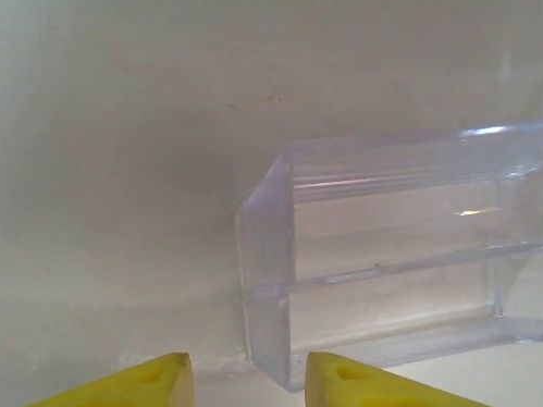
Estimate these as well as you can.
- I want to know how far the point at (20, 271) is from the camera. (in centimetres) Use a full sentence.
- The range from the camera to the point at (20, 271) is 13.4 cm.
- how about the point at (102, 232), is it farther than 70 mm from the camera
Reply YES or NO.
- YES.
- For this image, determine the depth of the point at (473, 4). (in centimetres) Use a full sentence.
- Seen from the camera, the point at (473, 4) lies at a depth of 15.9 cm.
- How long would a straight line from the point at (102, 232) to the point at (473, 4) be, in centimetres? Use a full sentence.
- The estimated distance from the point at (473, 4) to the point at (102, 232) is 15.3 cm.
